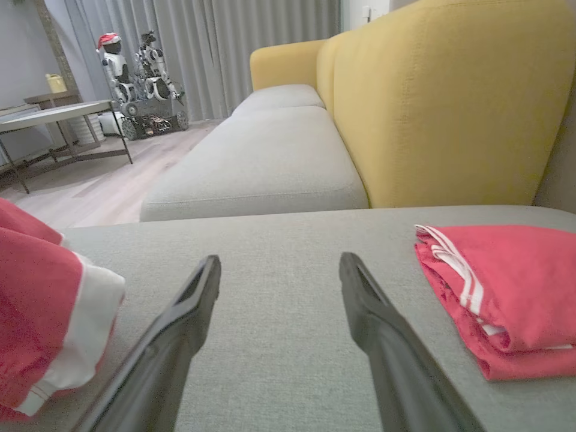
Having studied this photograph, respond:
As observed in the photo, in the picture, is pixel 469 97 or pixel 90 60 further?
pixel 90 60

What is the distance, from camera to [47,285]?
0.19m

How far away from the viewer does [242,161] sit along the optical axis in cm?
79.7

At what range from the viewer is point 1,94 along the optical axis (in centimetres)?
242.1

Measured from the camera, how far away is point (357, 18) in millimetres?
2442

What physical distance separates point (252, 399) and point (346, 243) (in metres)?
0.22

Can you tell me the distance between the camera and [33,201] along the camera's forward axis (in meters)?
1.79

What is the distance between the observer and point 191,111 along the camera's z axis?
3.80 meters

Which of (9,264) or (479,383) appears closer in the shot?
(9,264)

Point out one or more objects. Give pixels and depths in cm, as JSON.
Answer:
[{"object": "side table", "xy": [53, 114], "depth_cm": 186.7}, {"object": "yellow backrest", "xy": [449, 101], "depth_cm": 52.2}]

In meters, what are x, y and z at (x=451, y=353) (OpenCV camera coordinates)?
(0.135, 0.113, 0.237)

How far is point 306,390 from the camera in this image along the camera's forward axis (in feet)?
0.72

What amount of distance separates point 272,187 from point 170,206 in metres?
0.25

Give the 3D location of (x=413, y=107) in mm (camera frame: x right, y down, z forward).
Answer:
(221, -190, 542)

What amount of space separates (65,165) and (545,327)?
10.035 feet

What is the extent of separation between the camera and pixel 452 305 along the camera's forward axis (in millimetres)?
270

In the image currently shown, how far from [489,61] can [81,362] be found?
66.4 cm

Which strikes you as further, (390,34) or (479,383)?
(390,34)
